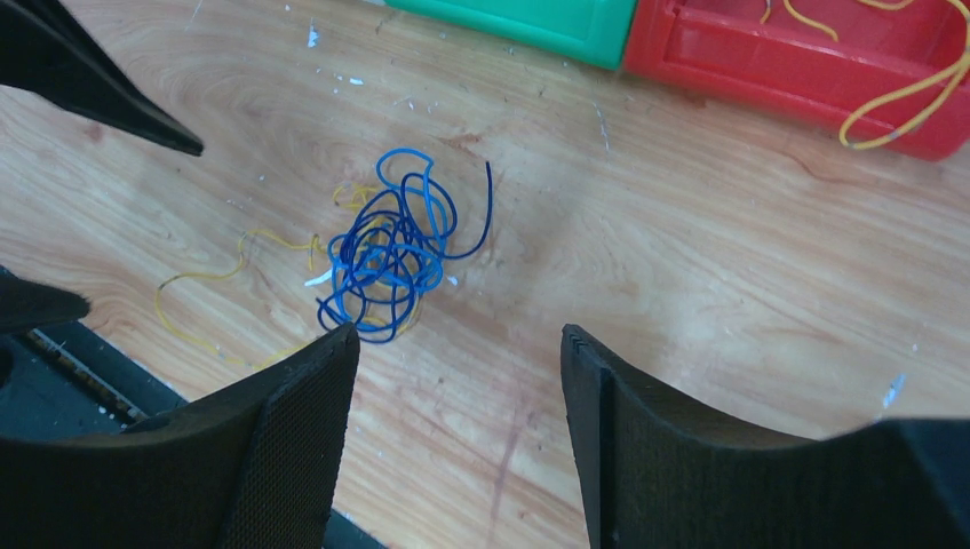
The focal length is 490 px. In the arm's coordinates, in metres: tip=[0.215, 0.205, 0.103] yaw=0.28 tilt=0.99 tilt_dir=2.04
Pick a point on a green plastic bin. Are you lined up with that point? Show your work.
Green plastic bin: at (574, 28)
Where the gripper would land if it went straight down: (521, 331)
Error right in the picture ≈ 0.032 m
Error up in the picture ≈ 0.125 m
Picture right, in the arm's axes = (cos(yaw), sin(yaw)) = (cos(0.28), sin(0.28)) = (0.961, 0.276)
Picture up, in the arm's axes = (-sin(yaw), cos(yaw)) = (-0.276, 0.961)
Move = error right × picture right + error up × picture up = 0.032 × (0.961, 0.276) + 0.125 × (-0.276, 0.961) = (-0.004, 0.129) m
Goal = tip + move = (0.215, 0.205) + (-0.004, 0.129) = (0.211, 0.334) m
Length of the move = √((-0.004)² + 0.129²) = 0.129 m
Lined up (within 0.02 m)? 0.129 ≥ 0.02, so no
